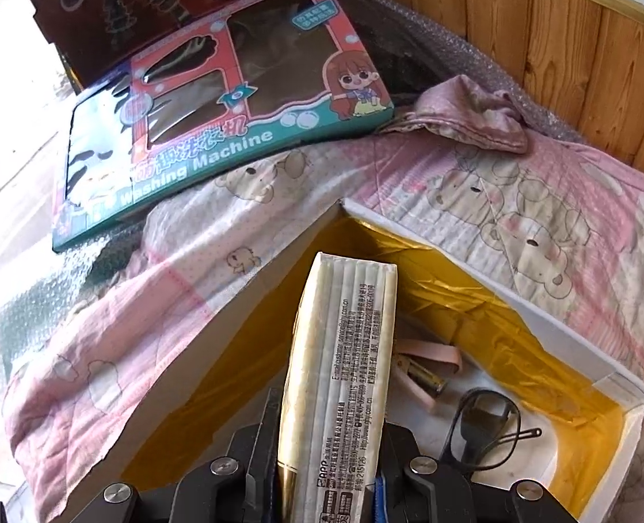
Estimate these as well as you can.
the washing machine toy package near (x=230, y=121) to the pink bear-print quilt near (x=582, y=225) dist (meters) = 0.413
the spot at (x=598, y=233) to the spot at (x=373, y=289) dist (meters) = 0.354
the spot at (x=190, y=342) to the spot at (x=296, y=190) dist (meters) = 0.231
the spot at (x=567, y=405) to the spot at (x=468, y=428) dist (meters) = 0.077
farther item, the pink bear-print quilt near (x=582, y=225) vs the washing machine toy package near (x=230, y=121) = washing machine toy package
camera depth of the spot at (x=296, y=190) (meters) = 0.374
